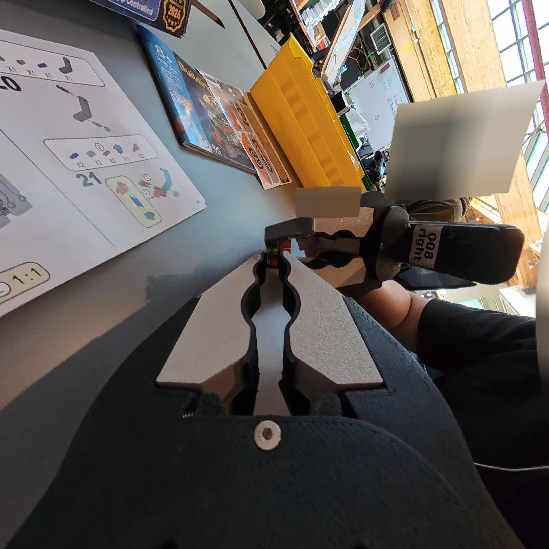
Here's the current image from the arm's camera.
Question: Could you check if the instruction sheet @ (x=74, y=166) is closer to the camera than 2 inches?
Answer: No.

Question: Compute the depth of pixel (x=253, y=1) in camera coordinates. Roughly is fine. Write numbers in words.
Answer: One hundred forty-three inches.

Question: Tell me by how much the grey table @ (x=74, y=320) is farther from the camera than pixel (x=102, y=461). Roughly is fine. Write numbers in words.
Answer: Two inches.

